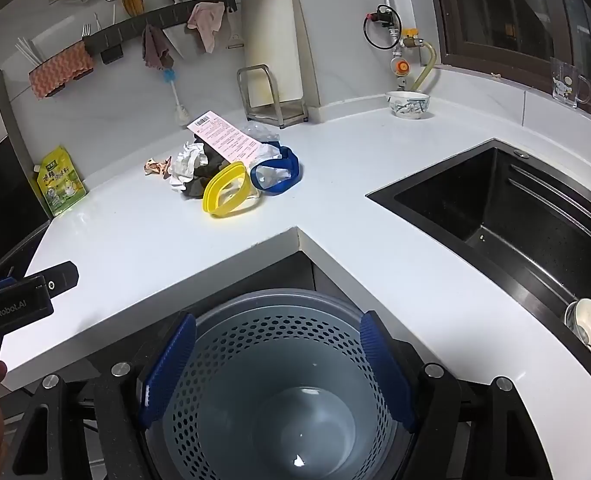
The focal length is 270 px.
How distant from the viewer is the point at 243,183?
0.31 m

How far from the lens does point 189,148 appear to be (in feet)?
1.25

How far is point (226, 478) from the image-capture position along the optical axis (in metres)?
0.23

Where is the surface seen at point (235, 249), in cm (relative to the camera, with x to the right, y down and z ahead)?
(-6.3, 1.0, 27.3)

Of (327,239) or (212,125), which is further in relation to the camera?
(212,125)

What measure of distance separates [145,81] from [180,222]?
534 millimetres

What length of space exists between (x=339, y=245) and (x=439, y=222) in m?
0.25

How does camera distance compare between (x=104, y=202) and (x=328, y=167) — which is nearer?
(x=328, y=167)

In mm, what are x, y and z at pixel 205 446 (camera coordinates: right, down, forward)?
(-112, 265, 251)

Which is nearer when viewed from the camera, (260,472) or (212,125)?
(260,472)

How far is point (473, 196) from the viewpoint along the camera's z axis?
0.44 meters

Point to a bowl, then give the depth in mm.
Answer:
(408,104), 533 mm

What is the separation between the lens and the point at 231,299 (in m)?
0.30

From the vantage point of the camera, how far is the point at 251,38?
56.1 centimetres

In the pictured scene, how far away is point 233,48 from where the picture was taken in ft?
2.01

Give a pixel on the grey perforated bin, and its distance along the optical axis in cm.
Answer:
(276, 390), 42.1 cm

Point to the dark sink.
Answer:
(513,217)

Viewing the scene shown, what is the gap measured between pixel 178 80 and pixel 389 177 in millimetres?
633

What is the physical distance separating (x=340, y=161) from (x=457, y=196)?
0.22 meters

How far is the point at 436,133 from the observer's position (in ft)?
1.57
